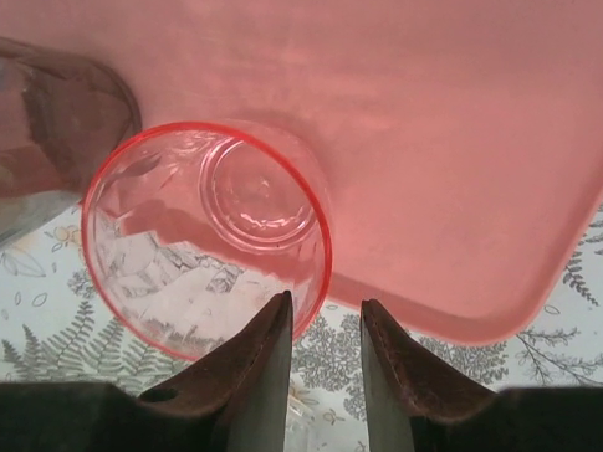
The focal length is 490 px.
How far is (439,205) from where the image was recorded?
9.17 inches

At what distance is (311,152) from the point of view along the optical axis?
0.235m

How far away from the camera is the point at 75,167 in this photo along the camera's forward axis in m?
0.191

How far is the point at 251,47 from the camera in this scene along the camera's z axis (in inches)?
8.89

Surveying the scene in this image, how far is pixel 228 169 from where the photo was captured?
23.8 centimetres

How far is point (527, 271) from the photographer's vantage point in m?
0.235

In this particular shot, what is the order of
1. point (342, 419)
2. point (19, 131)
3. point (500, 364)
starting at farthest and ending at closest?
point (342, 419) → point (500, 364) → point (19, 131)

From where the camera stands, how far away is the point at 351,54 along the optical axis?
220 millimetres

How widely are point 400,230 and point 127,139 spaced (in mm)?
133

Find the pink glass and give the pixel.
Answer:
[207, 241]

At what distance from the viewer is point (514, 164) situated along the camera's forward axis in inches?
8.72

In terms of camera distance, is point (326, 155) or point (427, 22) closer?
point (427, 22)

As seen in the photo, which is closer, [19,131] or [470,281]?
[19,131]

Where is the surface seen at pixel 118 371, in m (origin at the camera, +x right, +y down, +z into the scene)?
(-0.109, 0.088, 0.297)

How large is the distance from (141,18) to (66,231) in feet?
0.394

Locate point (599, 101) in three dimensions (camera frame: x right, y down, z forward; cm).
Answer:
(13.1, -5.5, 20.8)

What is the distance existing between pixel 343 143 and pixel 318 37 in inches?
1.88

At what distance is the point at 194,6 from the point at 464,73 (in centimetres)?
12.4
